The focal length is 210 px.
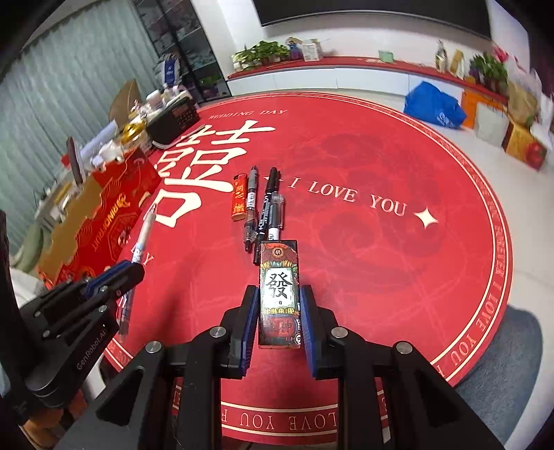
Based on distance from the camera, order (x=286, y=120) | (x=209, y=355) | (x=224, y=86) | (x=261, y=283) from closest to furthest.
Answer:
(x=209, y=355) < (x=261, y=283) < (x=286, y=120) < (x=224, y=86)

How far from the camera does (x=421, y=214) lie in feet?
0.633

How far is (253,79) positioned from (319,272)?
80.00 inches

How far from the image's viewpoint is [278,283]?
0.402 feet

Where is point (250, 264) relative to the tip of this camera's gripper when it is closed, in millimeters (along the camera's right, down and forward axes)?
(-30, -8, 84)

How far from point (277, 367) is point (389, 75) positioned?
5.568 ft

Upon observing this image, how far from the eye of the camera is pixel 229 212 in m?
0.265

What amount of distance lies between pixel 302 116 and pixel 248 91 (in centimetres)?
180.9

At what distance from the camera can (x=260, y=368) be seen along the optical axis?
0.153m

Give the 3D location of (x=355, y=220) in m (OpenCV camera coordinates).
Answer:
(0.079, -0.017, 0.211)

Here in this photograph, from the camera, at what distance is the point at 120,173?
372 millimetres

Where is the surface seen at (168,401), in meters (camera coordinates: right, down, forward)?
(-0.037, 0.055, 0.048)

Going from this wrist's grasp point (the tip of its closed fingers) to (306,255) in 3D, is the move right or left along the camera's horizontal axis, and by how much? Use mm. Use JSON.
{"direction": "right", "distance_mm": 25}

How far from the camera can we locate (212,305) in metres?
0.197

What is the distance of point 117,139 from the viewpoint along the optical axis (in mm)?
519

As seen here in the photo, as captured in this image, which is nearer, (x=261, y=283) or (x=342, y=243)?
(x=261, y=283)

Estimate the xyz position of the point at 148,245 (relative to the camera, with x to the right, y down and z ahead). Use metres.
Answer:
(-0.195, 0.014, 0.276)

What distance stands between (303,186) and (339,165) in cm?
6.1

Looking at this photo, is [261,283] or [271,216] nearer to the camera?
[261,283]

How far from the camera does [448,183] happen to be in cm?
20.4

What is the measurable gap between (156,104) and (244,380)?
2.125 ft

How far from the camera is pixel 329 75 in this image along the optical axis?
1.262 m

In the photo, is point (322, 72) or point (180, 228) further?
point (322, 72)

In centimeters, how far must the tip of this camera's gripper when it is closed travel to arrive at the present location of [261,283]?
1.6

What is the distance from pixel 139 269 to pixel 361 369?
7.19 inches

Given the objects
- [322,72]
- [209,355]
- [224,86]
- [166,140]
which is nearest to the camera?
[209,355]

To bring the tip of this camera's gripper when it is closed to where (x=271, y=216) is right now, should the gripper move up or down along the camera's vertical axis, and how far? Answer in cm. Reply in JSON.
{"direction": "up", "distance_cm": 5.7}
